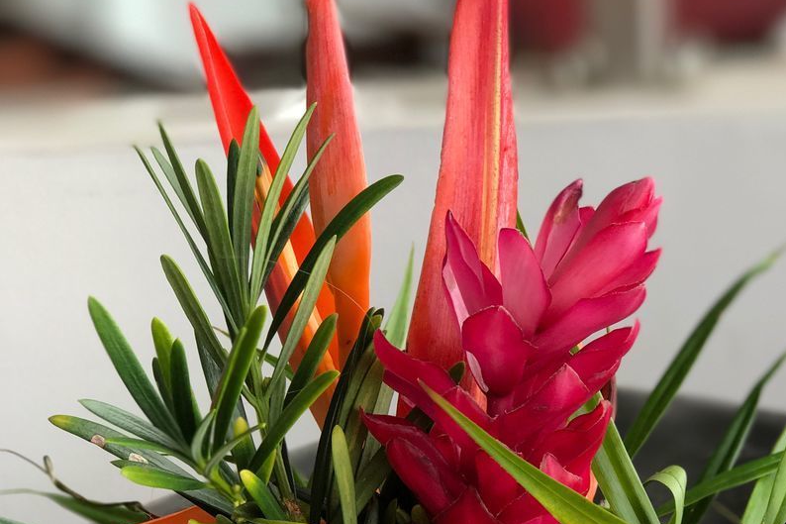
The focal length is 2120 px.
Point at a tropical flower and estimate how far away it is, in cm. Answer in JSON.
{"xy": [325, 177], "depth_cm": 69.4}
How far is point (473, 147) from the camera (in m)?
0.672
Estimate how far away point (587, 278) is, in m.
0.639
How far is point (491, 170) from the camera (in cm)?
67.3
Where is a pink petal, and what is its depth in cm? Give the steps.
Position in the image: (589, 318)
Endpoints: (537, 345), (645, 289)
Apparent size = √((645 - 537)² + (345 - 289)²) = 122 px
Actual size ≈ 3.7 cm
Distance from the camera = focal length × actual size / apparent size = 2120 × 3.7 / 122 = 64.3 cm
